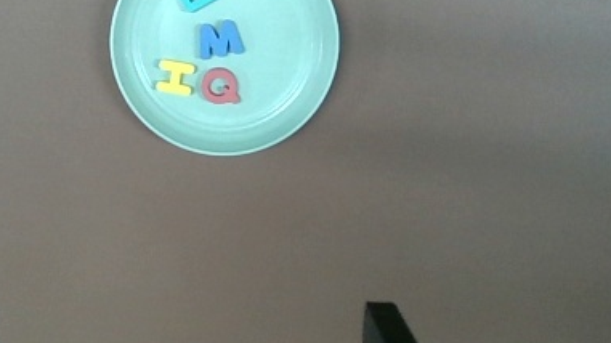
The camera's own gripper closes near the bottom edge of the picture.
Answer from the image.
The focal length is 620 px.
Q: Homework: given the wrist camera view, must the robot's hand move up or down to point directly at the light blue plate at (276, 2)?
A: up
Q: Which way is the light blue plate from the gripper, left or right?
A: right
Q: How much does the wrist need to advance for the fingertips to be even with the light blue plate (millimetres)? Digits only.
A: 403
